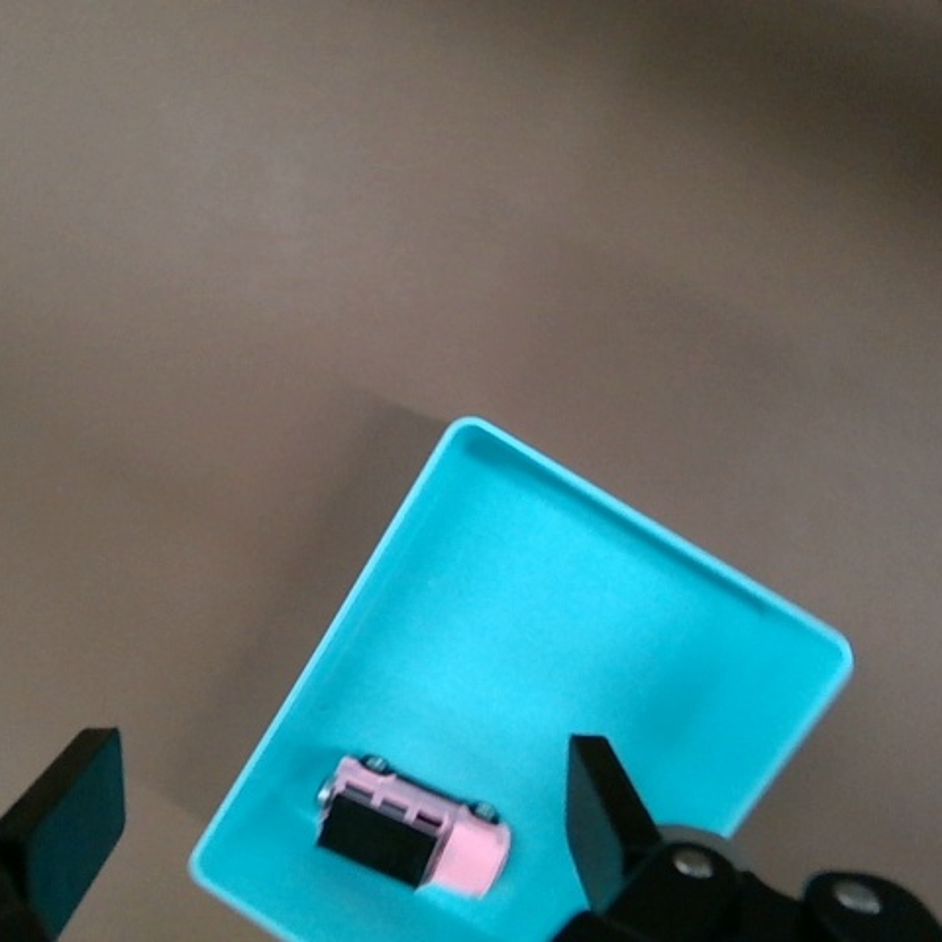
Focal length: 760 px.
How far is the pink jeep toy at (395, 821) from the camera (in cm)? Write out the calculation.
Actual span ≈ 12.4 cm
Opposite edges: (321, 789), (501, 867)
Span in pixels = sqrt((501 - 321)^2 + (867 - 789)^2) = 196 px
Distance from the camera = focal length * actual span / span in pixels = 760 * 12.4 / 196 = 48.1 cm
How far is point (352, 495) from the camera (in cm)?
49.1
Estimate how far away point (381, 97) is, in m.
0.47
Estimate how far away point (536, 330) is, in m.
0.47
